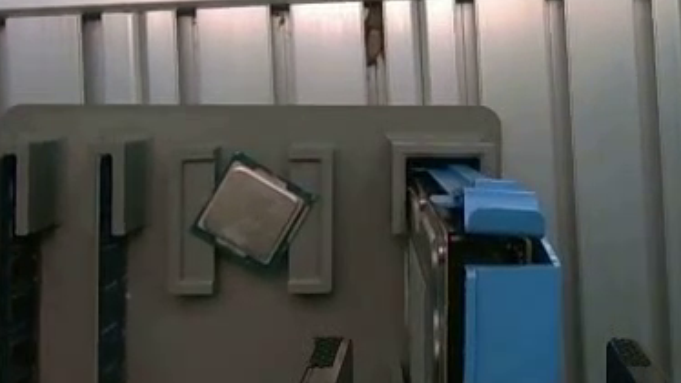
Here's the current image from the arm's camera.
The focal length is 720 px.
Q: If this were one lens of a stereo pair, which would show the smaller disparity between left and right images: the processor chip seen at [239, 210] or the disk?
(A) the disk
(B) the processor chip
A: B
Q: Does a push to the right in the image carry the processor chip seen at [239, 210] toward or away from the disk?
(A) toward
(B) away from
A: A
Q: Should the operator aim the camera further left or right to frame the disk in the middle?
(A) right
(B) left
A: A
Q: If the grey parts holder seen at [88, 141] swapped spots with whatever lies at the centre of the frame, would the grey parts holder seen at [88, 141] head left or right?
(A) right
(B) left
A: A
